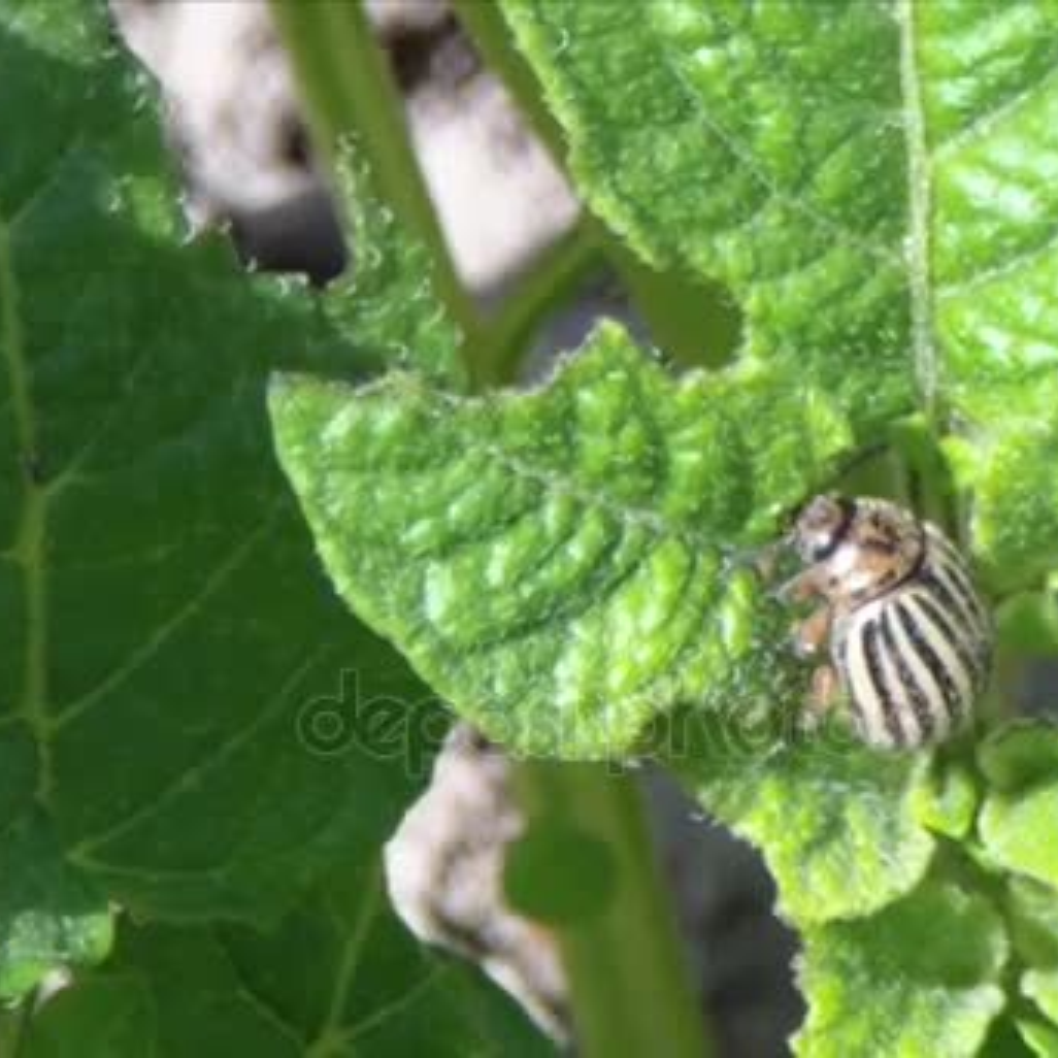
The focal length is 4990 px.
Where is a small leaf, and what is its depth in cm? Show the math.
Position in the image: (564, 536)
Opposite edges: (304, 505), (774, 536)
Apparent size = √((774 − 304)² + (536 − 505)²) = 471 px
Physical size ≈ 1.8 cm
Depth = focal length × physical size / apparent size = 4990 × 1.8 / 471 = 19.1 cm
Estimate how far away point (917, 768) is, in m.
0.204
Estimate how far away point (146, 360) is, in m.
0.206
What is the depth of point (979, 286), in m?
0.200
